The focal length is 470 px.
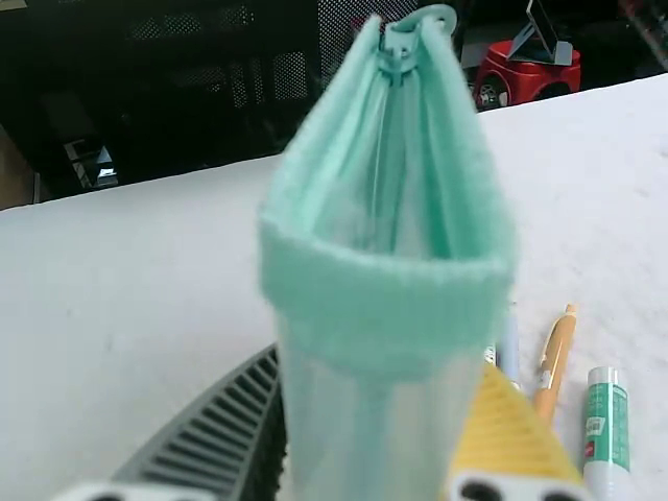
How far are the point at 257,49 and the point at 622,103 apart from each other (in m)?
0.430

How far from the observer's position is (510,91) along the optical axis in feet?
5.919

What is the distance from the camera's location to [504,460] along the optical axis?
0.081 metres

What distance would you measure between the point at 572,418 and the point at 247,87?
477 mm

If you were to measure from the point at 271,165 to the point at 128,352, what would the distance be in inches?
9.58

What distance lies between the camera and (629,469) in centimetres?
22.8

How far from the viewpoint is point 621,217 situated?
15.41 inches

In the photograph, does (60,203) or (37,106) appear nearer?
(60,203)

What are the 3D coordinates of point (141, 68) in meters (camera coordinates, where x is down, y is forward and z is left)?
(-0.199, 0.516, 0.211)

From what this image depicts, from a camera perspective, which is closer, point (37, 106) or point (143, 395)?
point (143, 395)

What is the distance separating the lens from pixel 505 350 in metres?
0.291

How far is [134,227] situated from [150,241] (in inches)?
1.20

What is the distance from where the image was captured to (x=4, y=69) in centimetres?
112.2

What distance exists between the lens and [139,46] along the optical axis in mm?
493

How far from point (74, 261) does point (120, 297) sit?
6.7 cm

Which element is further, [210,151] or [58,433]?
[210,151]

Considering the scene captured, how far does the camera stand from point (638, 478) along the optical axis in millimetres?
233

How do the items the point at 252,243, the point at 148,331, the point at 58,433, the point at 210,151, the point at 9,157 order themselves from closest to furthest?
the point at 58,433, the point at 148,331, the point at 252,243, the point at 210,151, the point at 9,157

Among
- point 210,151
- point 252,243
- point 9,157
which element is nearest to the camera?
point 252,243

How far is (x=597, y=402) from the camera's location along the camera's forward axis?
0.253m

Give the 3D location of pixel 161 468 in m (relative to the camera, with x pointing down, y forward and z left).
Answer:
(0.036, 0.079, 0.029)

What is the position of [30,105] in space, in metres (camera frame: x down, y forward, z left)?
(-0.359, 1.168, 0.753)

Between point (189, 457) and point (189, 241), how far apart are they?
32.7cm
